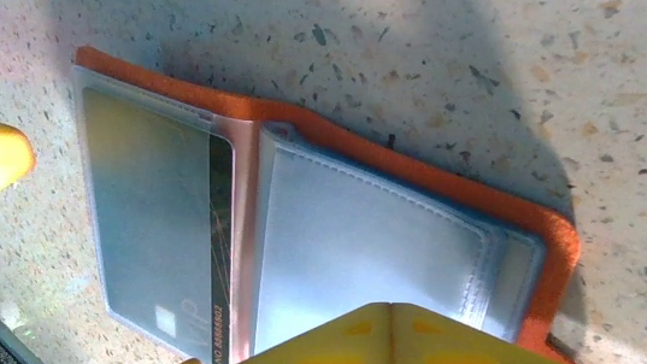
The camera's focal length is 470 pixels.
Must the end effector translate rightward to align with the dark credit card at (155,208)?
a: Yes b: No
b

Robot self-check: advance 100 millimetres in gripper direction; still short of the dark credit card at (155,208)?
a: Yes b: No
b

